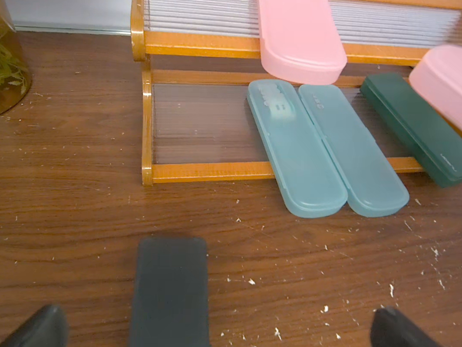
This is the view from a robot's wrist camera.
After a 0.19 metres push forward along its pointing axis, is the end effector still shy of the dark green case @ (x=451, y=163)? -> yes
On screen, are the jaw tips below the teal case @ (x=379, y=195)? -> yes
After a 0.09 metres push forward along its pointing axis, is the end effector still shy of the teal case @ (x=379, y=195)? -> yes
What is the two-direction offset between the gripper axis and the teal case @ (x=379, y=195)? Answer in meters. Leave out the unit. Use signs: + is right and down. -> (0.181, 0.120)
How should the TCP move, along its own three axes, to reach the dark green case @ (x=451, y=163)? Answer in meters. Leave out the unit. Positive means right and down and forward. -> (0.302, 0.110, 0.278)
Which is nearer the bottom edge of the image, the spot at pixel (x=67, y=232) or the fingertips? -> the fingertips
